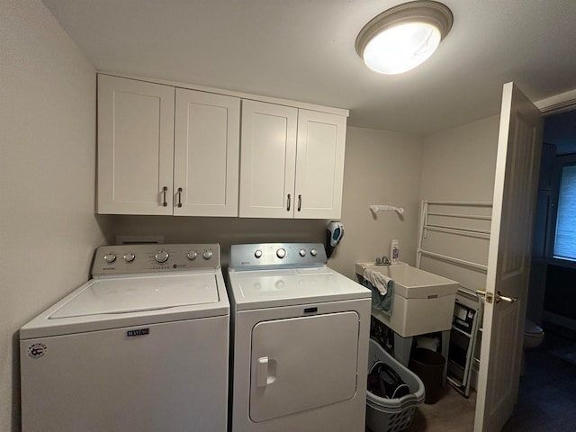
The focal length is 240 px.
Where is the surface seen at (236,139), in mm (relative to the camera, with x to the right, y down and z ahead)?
(-356, -529, 1654)

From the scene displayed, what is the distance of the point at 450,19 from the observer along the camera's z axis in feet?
3.02

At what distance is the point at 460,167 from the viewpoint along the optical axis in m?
2.22

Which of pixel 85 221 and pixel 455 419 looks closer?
pixel 85 221

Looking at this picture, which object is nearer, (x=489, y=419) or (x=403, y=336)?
(x=489, y=419)

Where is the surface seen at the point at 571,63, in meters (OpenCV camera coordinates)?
(1.42, -0.76, 1.21)

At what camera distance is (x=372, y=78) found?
4.68 feet

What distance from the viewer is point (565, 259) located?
129 inches

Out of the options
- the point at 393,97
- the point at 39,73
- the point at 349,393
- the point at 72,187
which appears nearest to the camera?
the point at 39,73

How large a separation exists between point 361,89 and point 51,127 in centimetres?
165

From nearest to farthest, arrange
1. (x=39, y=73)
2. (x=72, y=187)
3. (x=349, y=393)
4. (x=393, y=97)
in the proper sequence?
(x=39, y=73), (x=72, y=187), (x=349, y=393), (x=393, y=97)

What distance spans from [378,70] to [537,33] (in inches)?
24.9

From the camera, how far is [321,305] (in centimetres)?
134

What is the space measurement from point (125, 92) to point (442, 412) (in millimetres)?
3102

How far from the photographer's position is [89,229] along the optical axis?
1.40 metres

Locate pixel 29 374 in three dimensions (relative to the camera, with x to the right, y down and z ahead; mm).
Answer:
(-961, 590, 895)

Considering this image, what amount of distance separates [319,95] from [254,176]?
28.8 inches

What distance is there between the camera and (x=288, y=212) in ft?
5.98

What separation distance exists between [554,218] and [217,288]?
4579mm

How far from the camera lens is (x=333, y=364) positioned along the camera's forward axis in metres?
1.37

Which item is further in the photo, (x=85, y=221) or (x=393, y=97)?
(x=393, y=97)

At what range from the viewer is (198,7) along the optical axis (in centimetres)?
94

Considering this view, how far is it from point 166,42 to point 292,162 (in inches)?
39.1
